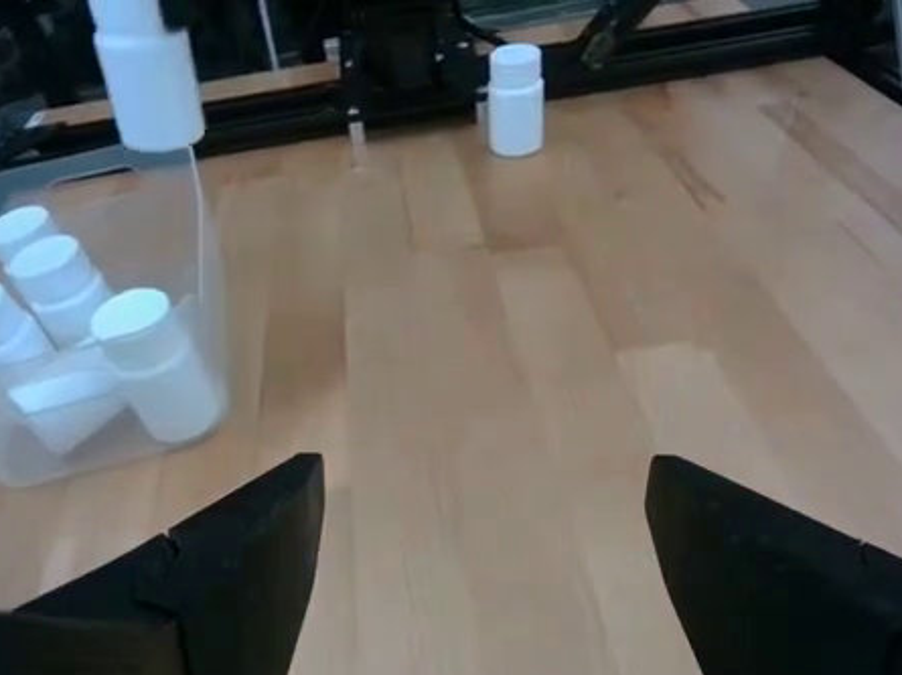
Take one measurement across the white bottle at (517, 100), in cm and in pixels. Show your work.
Actual span ≈ 3.9 cm
Opposite edges: (489, 100), (544, 100)
Apparent span = 544 - 489 = 55 px
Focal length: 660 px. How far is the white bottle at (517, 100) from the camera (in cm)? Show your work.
Distance from the camera = focal length · actual span / apparent span = 660 · 3.9 / 55 = 46.8 cm
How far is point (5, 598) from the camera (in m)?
0.282
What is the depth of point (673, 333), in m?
0.345
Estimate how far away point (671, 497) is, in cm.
9.3
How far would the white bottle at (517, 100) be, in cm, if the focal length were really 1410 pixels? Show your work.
Distance from the camera = focal length · actual span / apparent span = 1410 · 3.9 / 55 = 100.0 cm
